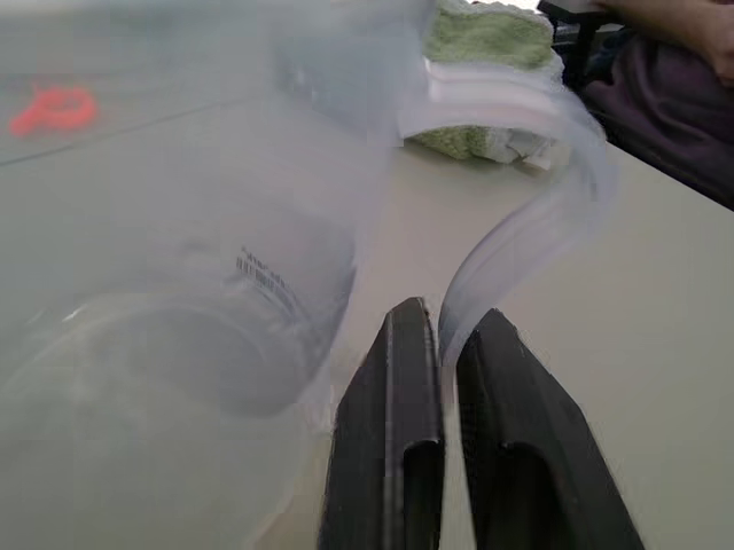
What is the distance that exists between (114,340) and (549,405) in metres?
0.125

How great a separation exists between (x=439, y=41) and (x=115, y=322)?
0.799 ft

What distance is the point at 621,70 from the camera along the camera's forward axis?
0.730 meters

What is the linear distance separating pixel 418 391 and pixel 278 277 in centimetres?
10.1

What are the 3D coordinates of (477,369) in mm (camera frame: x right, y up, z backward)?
(17, -14, -68)

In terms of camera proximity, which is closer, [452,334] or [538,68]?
[452,334]

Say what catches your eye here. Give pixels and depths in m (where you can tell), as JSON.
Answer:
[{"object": "clear dish", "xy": [522, 224]}, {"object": "green cloth", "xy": [489, 41], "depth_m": 0.279}]

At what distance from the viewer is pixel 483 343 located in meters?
0.072

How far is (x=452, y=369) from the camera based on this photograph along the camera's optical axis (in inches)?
2.99

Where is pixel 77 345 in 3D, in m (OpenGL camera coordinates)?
(-0.084, -0.021, -0.134)

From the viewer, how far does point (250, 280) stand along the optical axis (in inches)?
6.12

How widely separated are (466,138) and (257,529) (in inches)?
7.89

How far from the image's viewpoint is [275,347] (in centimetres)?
14.3

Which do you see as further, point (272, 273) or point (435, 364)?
point (272, 273)

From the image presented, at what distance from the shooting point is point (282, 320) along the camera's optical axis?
0.148 metres

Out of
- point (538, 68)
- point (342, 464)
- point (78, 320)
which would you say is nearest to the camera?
point (342, 464)

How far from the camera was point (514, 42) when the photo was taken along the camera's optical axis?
280mm

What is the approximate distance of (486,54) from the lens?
10.67 inches
